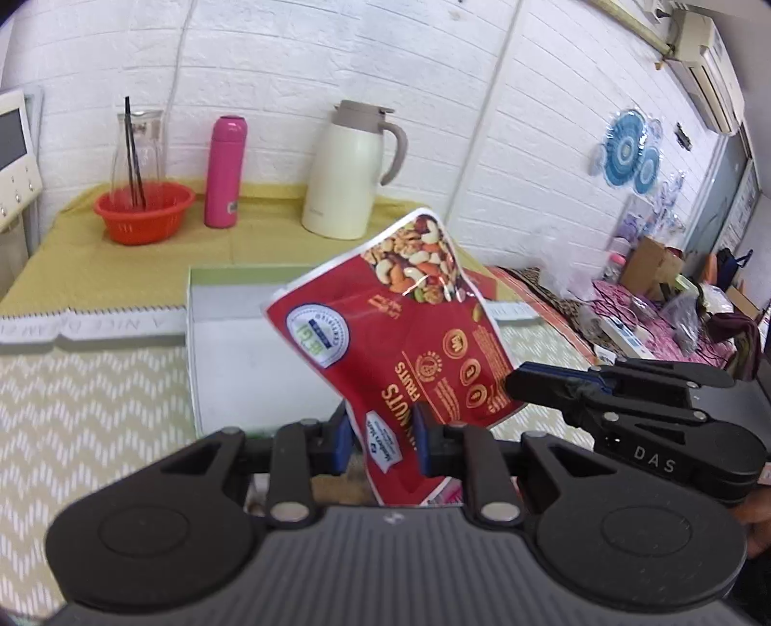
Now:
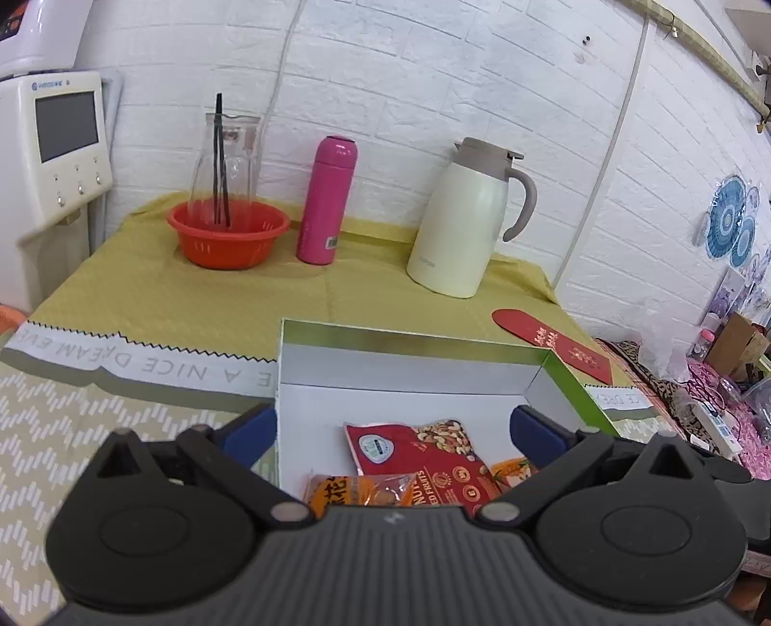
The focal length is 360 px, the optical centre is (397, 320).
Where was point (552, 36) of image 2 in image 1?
out of view
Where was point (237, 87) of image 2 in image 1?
[141, 84]
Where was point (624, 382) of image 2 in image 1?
[510, 298]
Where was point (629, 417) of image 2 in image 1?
[510, 325]
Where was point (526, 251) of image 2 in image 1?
[413, 192]
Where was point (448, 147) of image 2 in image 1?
[328, 110]
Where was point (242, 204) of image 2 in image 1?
[154, 186]
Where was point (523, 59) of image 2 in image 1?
[397, 23]
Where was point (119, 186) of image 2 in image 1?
[48, 189]
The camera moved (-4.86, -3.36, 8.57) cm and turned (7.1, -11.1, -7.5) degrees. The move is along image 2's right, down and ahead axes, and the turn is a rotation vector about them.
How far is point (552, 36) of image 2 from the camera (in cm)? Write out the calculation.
In image 1: out of view, so can't triangulate
Depth by eye ≈ 47.1 cm
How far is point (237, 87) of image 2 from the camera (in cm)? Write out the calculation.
In image 1: (141, 84)
Lens distortion: too large to triangulate
Depth by eye ≈ 44.3 cm
